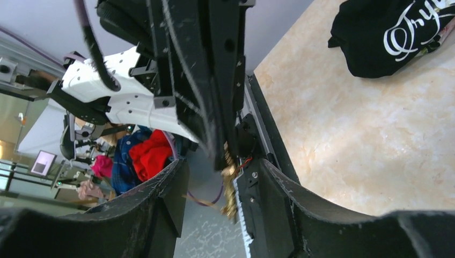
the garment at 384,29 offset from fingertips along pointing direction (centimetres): 23.9
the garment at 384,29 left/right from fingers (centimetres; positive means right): 22.8
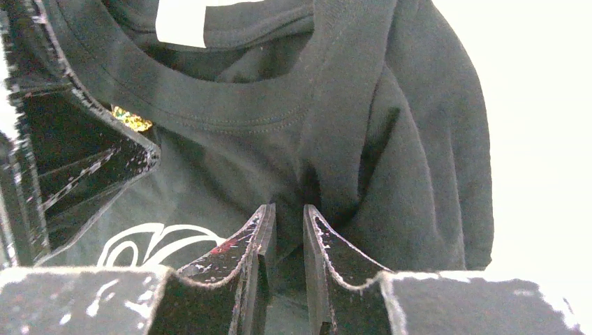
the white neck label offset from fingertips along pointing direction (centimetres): 9.5
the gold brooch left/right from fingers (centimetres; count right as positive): -8.5
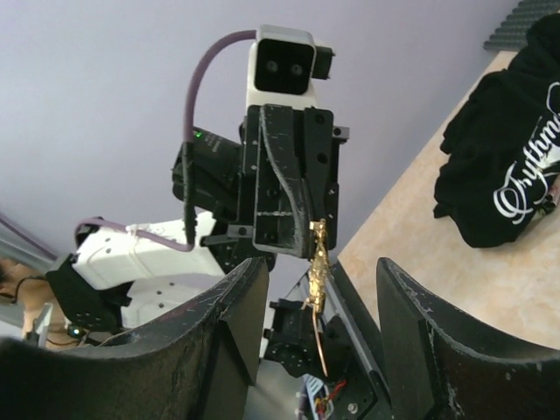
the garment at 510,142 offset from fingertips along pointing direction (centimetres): 30.1
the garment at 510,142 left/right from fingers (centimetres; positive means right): 23.8
